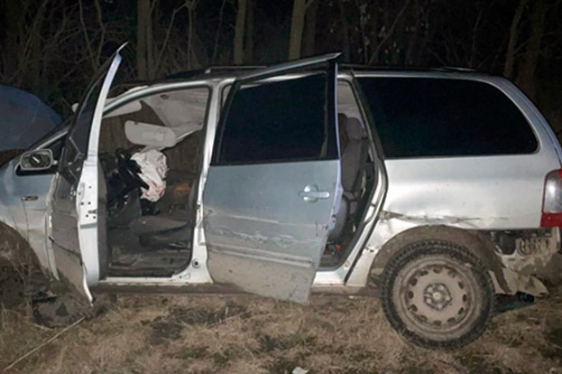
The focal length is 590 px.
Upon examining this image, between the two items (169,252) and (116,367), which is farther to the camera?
(169,252)

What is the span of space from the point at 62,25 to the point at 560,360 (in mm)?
7615

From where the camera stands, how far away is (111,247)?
4.48m

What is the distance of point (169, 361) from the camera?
3930mm

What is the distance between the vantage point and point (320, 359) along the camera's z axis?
3.96 m

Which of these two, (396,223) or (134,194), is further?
(134,194)

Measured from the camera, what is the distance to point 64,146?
3821mm

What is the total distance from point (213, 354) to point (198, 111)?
244 centimetres

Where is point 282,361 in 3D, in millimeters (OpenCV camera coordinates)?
(11, 1174, 3933)

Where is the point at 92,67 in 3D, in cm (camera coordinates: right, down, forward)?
(-301, -191, 919)

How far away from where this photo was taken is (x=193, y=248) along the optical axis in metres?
4.05

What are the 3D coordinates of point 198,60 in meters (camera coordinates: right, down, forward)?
(-1.39, -2.12, 9.75)

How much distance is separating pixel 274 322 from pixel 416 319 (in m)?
1.04

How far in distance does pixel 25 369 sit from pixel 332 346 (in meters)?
2.07

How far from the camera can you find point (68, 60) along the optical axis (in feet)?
31.0

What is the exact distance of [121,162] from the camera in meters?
4.92

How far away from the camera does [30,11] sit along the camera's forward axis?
37.3 feet

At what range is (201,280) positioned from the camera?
4.07 meters

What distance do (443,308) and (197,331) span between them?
1752 mm

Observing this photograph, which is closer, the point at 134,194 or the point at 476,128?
the point at 476,128

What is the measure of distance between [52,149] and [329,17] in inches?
508
